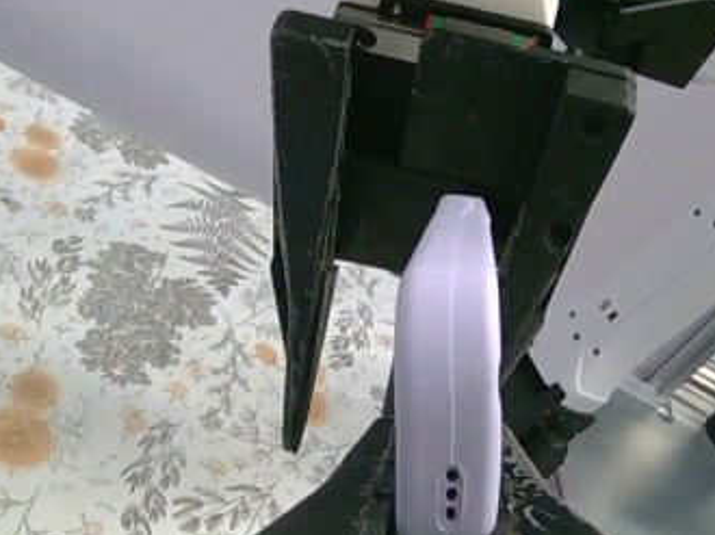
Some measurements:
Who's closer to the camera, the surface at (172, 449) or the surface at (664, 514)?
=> surface at (172, 449)
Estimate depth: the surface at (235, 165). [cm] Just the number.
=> 88.0
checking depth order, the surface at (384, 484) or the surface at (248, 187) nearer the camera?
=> surface at (384, 484)
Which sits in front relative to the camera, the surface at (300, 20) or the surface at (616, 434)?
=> surface at (300, 20)
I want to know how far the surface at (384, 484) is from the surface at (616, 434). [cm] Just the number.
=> 80.3
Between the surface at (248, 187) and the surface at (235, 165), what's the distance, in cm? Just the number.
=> 2.6
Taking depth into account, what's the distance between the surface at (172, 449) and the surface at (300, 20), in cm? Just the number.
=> 42.0
